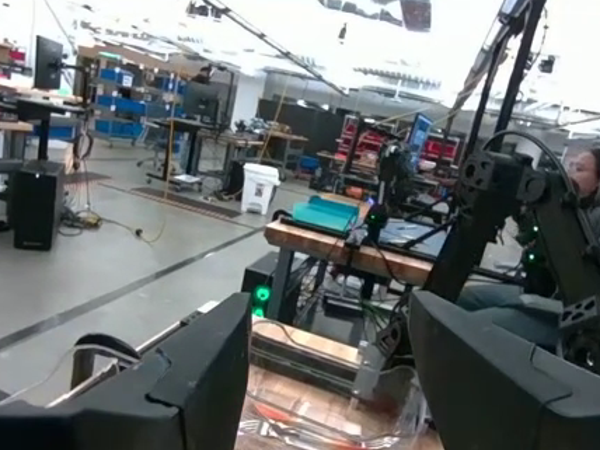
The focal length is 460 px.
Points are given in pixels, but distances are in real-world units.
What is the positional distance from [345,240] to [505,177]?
1312mm

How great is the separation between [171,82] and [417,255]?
4881mm

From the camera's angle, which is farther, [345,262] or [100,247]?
[100,247]

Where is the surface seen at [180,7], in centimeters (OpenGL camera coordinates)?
(-150.0, 271.4, -568.1)

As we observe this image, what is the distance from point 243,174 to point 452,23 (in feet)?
9.751

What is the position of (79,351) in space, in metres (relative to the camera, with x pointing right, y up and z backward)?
(-0.312, -0.178, -0.629)

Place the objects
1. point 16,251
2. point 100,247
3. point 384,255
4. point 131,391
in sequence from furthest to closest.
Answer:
point 100,247, point 16,251, point 384,255, point 131,391

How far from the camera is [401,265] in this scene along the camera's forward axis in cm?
175.2

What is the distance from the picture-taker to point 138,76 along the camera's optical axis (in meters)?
5.797

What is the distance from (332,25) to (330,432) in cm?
547.4

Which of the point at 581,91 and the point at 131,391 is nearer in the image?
the point at 131,391

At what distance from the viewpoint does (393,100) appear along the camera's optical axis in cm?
552.5

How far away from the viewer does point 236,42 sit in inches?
223.82

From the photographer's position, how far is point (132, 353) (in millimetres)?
651

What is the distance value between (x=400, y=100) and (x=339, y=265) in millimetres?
4160

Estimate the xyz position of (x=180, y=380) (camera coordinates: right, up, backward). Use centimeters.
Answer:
(-1.7, -2.2, -6.3)

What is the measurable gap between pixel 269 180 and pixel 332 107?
4.004ft

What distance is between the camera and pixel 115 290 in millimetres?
2950

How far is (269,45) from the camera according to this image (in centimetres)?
560.3

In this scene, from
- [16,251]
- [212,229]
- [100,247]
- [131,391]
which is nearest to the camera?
[131,391]

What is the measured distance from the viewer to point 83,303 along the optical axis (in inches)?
106.00

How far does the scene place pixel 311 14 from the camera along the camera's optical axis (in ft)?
17.768

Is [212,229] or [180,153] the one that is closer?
[212,229]
